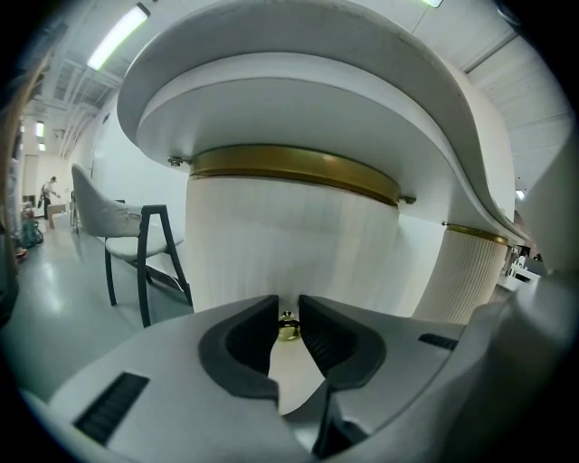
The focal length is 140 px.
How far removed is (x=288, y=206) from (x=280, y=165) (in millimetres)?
30

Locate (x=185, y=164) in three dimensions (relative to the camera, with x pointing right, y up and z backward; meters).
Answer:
(-0.138, 0.088, -0.149)

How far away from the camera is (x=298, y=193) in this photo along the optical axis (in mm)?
104

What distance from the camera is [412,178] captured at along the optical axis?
10.7cm

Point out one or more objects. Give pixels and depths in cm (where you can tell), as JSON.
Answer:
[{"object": "chair", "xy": [135, 244]}, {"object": "small brass knob", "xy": [288, 326], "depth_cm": 10.2}]

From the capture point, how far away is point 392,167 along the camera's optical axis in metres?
0.10

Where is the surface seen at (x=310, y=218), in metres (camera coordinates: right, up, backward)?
(0.017, 0.008, -0.104)

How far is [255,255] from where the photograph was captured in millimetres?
104

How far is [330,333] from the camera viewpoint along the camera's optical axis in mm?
66

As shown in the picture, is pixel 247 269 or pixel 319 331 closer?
pixel 319 331

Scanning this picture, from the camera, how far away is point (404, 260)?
616 mm

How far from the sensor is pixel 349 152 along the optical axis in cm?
9.3

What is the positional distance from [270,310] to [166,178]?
1.06 m

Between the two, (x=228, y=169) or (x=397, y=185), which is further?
(x=397, y=185)

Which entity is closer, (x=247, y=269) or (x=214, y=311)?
(x=214, y=311)

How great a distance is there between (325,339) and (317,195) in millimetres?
101

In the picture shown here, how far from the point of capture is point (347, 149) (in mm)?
89

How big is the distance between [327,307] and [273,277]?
48mm
